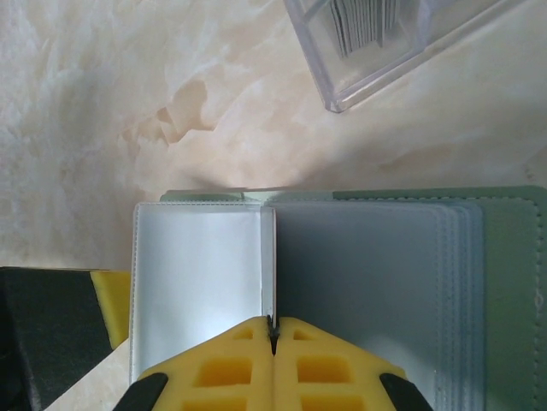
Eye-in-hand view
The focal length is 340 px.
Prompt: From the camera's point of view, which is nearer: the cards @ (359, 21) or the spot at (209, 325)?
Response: The cards @ (359, 21) is closer to the camera.

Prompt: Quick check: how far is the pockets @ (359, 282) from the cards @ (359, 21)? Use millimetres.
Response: ~85 millimetres

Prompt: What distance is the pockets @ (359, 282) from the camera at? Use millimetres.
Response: The depth is 101 millimetres.

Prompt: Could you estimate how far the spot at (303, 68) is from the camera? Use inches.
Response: Roughly 4.9 inches from the viewpoint.

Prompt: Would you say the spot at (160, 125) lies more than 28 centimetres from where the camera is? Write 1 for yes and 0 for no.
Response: 0

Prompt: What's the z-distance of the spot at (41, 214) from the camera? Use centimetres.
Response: It's roughly 28.7 centimetres from the lens.

